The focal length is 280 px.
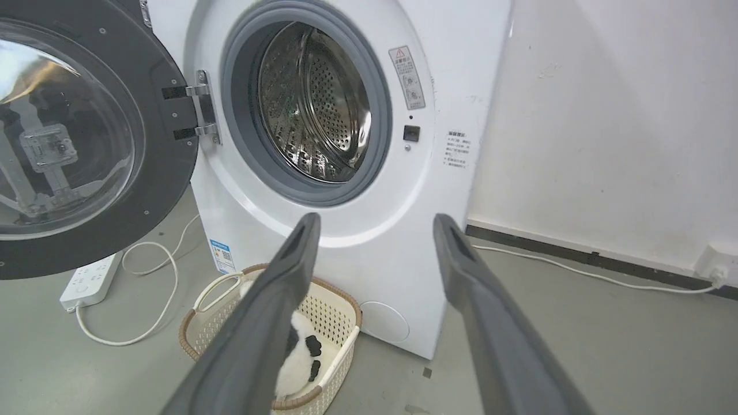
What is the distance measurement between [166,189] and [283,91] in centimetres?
32.1

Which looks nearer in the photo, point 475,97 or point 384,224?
point 475,97

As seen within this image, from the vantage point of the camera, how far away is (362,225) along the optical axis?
1.660ft

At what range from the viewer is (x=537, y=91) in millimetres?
740

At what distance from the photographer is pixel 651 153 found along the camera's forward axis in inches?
27.26

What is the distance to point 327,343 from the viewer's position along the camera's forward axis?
593 mm

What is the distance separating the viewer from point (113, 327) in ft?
2.119

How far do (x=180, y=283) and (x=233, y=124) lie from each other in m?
0.520

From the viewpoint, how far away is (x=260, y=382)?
0.061 meters

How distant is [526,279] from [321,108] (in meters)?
0.773

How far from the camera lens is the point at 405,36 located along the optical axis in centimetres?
35.0

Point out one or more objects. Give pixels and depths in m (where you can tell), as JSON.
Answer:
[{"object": "steel drum", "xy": [312, 104]}, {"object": "white power strip", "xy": [92, 282], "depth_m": 0.739}, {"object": "metal hinge", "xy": [207, 110], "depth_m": 0.543}, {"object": "white wall", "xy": [605, 115], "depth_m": 0.701}]

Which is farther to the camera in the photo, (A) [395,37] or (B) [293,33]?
(B) [293,33]

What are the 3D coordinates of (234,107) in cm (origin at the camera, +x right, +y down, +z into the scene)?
(-25.0, -18.2, 52.7)

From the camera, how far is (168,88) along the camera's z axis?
0.479 metres

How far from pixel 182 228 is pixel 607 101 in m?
1.369

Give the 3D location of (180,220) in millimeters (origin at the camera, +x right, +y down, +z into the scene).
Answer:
(-721, 63, 1074)

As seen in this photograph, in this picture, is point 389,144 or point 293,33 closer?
point 389,144
